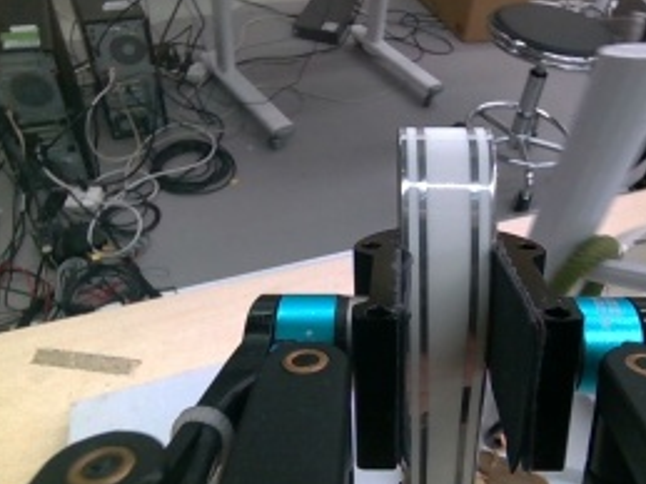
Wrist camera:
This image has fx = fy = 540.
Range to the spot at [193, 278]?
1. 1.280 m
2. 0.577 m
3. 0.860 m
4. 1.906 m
1
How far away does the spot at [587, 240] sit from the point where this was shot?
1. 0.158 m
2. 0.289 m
1
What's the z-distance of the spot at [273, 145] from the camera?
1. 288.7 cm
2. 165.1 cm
2
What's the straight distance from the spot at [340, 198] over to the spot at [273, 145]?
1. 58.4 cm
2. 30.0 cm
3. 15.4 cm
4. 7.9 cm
2
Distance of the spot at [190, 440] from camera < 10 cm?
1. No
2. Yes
2
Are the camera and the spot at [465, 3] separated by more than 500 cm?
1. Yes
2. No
2
